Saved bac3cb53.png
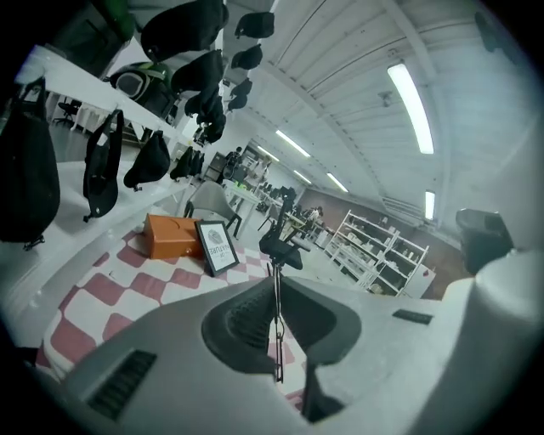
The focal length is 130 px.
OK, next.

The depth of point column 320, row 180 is 15.0 feet.
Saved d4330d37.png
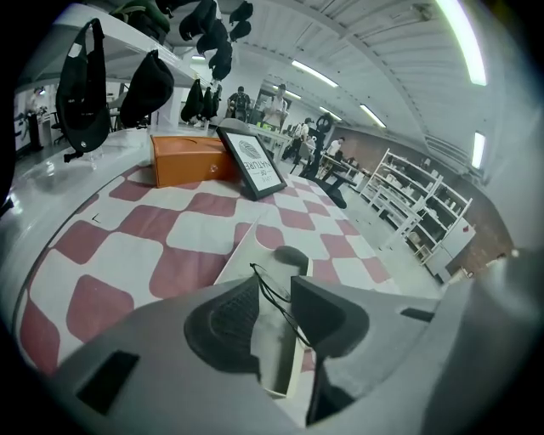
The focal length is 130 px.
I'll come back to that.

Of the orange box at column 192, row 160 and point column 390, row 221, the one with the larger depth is point column 390, row 221.
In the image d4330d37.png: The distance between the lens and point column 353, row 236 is 1.0 feet.
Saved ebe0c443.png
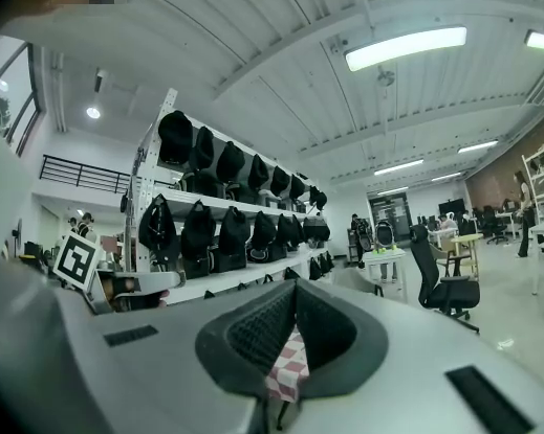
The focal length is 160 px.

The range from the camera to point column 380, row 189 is 13.8 feet.
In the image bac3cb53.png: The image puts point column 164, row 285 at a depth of 0.8 feet.
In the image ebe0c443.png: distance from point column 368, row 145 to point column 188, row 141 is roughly 11.0 feet
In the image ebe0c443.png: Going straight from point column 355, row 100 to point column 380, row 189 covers 11.6 feet.
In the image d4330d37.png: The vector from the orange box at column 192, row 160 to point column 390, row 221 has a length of 15.2 feet.
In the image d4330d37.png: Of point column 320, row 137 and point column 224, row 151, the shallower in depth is point column 224, row 151.
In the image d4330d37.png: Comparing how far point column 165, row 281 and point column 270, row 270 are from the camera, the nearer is point column 165, row 281.
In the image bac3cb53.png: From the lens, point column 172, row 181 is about 3.2 feet away.
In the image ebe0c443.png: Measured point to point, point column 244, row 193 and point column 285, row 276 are 2.3 feet apart.
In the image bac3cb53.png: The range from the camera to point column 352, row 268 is 6.5 feet.
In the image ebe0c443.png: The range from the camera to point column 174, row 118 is 1.9 feet.
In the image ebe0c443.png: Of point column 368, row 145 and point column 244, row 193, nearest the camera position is point column 244, row 193.
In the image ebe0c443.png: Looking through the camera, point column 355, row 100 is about 5.3 feet away.
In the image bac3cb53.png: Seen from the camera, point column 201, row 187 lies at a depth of 3.4 feet.
